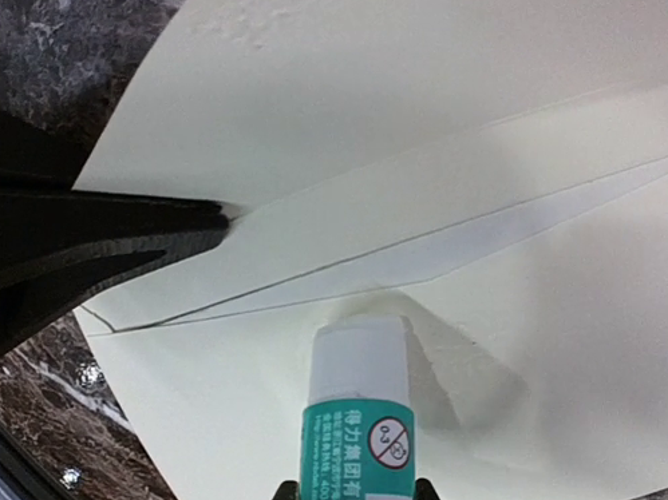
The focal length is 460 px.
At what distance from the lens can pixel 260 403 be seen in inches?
4.82

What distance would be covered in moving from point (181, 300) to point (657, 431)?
135 millimetres

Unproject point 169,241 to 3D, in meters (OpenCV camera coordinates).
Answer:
(-0.035, -0.002, 0.092)

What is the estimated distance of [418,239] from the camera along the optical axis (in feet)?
0.33

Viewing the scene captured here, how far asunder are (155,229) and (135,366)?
6.7 centimetres

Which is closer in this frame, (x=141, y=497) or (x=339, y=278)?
(x=339, y=278)

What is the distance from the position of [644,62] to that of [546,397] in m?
0.08

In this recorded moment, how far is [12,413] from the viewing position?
0.550 ft

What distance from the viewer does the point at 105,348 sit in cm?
13.4

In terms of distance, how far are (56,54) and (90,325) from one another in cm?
8.6

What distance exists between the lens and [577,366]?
3.79 inches

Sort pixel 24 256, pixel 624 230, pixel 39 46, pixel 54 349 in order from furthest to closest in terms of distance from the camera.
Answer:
pixel 54 349
pixel 39 46
pixel 624 230
pixel 24 256

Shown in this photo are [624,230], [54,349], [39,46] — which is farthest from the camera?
[54,349]

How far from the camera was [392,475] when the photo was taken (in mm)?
75

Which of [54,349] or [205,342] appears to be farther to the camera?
[54,349]

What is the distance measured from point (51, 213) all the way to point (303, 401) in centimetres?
7.9

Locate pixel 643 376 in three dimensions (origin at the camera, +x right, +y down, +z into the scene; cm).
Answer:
(7.6, 3.1, 9.2)

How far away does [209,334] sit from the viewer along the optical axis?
0.396 feet

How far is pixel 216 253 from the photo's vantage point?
0.371 feet

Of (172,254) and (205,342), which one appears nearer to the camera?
(172,254)

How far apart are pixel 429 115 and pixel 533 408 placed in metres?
0.07

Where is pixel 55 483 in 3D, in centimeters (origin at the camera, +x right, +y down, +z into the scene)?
(-13.6, 11.0, 17.3)

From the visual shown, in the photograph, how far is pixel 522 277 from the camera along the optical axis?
9.5cm
